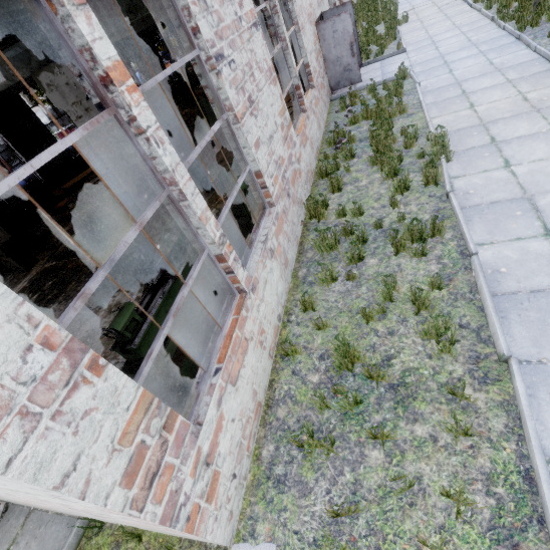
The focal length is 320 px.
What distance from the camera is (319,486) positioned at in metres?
3.29

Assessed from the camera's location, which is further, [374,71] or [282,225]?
[374,71]

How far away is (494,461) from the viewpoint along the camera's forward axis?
9.48 feet

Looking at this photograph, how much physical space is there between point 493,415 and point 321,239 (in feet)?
11.8

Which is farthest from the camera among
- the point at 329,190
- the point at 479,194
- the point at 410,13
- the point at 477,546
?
the point at 410,13

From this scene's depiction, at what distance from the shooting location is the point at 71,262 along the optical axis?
9680 mm

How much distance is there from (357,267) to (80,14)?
174 inches

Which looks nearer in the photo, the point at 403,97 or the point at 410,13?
the point at 403,97

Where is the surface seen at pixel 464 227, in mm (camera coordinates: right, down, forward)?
(2960, -741, 4911)

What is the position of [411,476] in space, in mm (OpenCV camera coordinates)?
(1349, 1976, 3048)

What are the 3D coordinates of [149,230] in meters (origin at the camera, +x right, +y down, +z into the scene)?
(-3.55, -1.26, 9.31)

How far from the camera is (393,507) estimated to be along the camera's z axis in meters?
2.93

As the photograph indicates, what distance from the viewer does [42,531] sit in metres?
4.10

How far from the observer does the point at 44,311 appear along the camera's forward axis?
8.10 metres

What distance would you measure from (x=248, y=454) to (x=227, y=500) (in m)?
0.55

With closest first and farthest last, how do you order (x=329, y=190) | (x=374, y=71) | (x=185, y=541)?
(x=185, y=541)
(x=329, y=190)
(x=374, y=71)

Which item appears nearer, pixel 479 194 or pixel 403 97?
pixel 479 194

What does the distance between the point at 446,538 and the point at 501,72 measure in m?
10.8

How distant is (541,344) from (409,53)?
13360mm

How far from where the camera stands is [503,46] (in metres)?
9.77

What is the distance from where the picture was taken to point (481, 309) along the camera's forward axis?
157 inches

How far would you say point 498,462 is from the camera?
2872mm

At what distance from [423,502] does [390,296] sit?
244 centimetres
